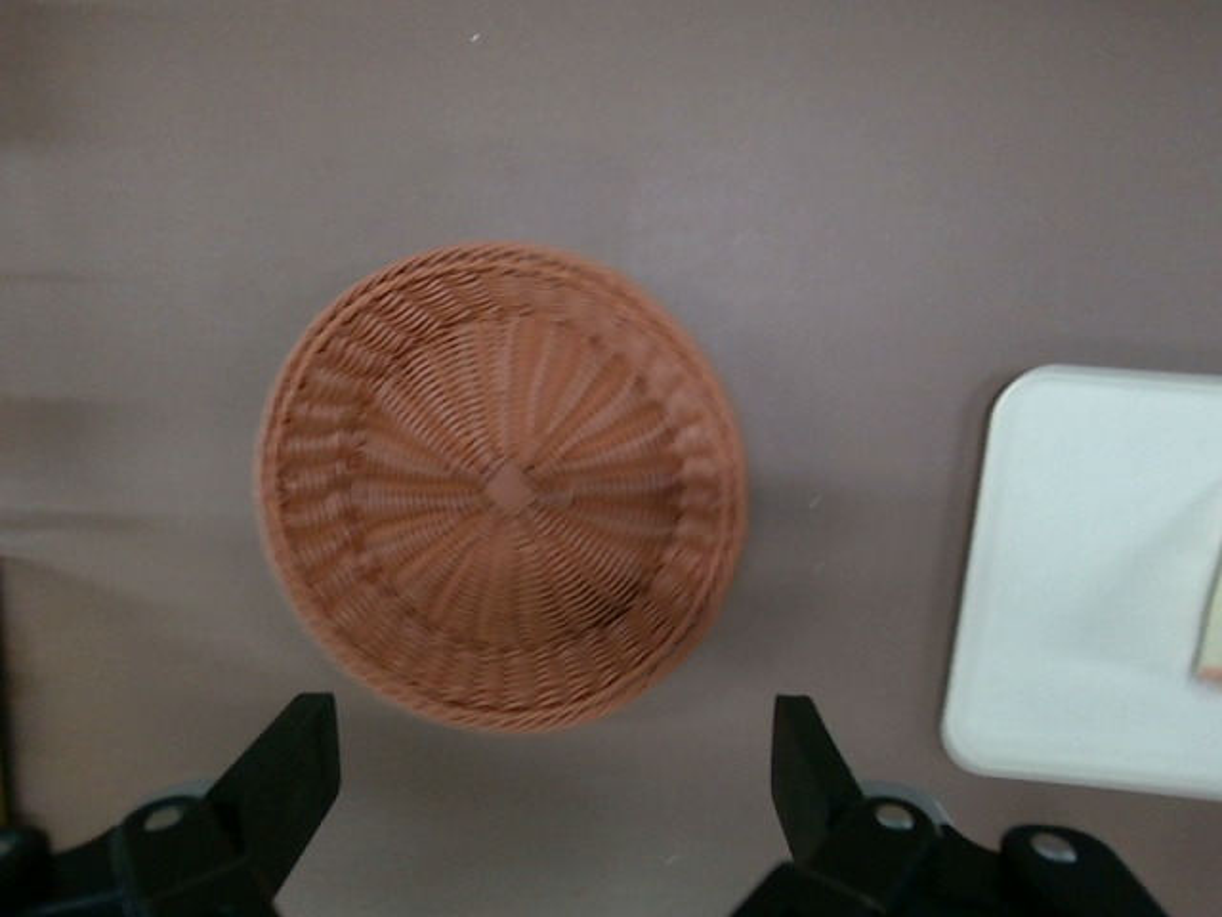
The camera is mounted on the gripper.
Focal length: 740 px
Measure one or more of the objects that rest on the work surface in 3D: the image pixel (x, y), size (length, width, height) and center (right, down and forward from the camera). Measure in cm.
1. brown wicker basket: [501, 486]; [28.2, 28.2, 5.8]; [-6.4, 1.9, 46.4] cm

